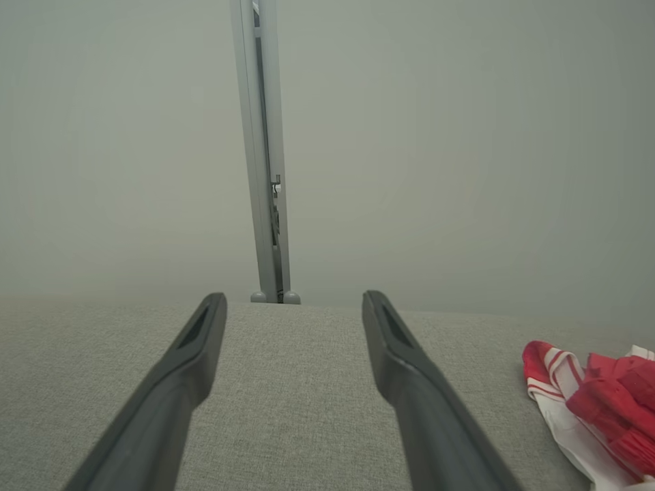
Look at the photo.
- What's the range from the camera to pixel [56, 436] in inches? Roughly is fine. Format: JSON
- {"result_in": 9}
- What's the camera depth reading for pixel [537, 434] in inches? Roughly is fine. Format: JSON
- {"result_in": 10}
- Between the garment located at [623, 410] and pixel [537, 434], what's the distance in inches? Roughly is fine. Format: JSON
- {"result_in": 3}
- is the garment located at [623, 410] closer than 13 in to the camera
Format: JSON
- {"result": true}
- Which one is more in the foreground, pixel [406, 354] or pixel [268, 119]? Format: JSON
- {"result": "pixel [406, 354]"}
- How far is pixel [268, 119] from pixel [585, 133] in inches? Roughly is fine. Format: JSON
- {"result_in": 21}
